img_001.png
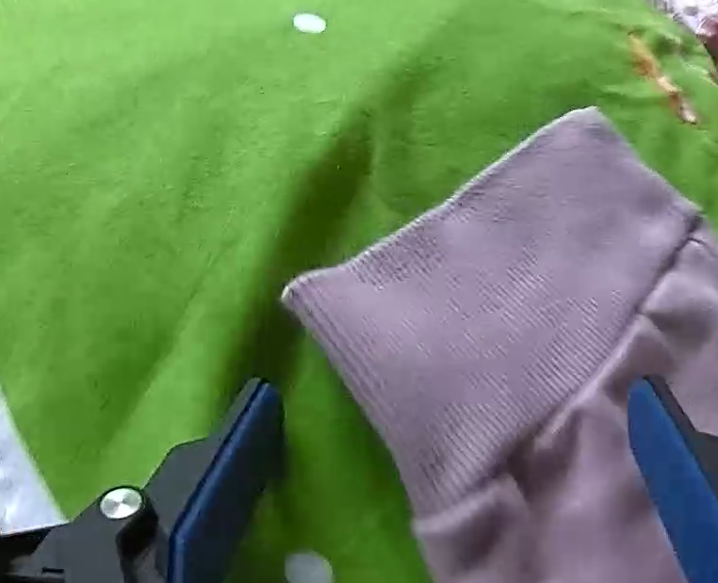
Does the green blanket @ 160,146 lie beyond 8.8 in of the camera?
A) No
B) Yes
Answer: A
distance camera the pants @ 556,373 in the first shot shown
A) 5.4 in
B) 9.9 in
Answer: A
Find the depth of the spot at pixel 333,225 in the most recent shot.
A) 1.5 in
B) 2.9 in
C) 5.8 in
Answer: C
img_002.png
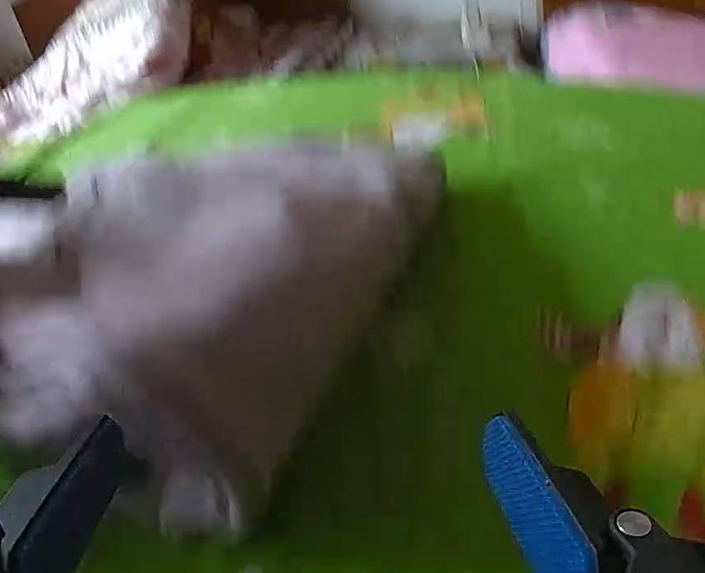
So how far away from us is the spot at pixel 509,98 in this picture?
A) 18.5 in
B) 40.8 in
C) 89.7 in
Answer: A
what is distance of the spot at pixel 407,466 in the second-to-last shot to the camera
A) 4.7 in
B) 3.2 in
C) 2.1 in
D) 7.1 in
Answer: A
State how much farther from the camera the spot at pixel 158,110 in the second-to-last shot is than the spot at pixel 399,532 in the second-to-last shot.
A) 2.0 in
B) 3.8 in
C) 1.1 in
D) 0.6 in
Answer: C
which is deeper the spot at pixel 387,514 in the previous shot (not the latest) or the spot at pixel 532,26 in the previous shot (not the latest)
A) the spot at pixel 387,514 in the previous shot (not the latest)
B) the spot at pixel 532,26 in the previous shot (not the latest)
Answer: B
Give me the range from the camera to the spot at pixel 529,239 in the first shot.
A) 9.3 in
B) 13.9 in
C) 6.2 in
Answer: C
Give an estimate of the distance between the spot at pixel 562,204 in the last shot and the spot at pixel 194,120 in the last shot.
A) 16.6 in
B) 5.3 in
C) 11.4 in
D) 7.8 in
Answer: A
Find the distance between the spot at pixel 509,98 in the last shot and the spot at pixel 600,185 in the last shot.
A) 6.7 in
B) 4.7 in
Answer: A
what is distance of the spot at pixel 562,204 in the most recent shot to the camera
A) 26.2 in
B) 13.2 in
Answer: B
